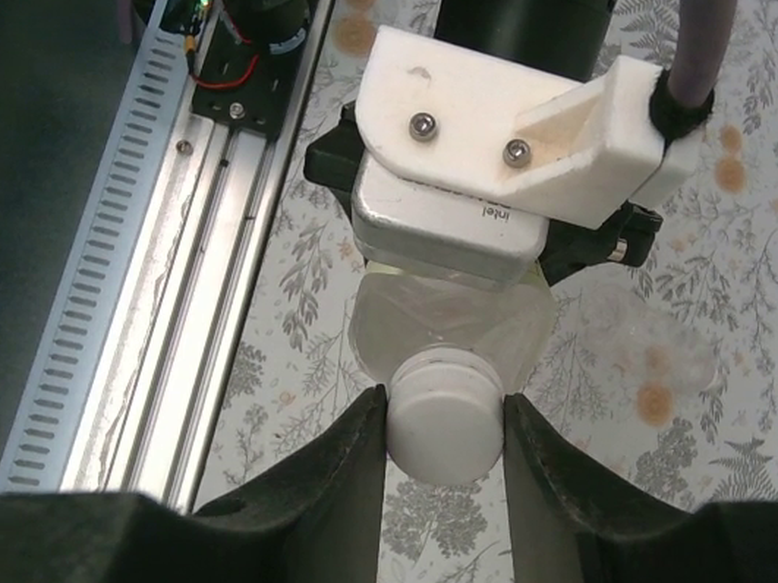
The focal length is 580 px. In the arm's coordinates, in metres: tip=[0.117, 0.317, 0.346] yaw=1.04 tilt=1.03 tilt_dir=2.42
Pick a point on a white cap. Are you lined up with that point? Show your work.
White cap: at (446, 406)
Where the gripper would land if lowered straight down: (445, 404)
Gap right in the image ≈ -0.003 m
Gap up in the image ≈ -0.001 m
Image right, in the arm's axes = (cos(yaw), sin(yaw)) = (cos(1.04), sin(1.04)) = (0.506, 0.862)
Image up, in the arm's axes = (-sin(yaw), cos(yaw)) = (-0.862, 0.506)
Move = gap right * image right + gap up * image up = -0.003 * (0.506, 0.862) + (-0.001) * (-0.862, 0.506) = (-0.001, -0.003) m
New position = tip + move = (0.117, 0.317) + (-0.001, -0.003) = (0.116, 0.314) m
Length of the move = sqrt((-0.001)^2 + (-0.003)^2) = 0.003 m
Lined up (within 0.02 m)? 0.003 < 0.02, so yes
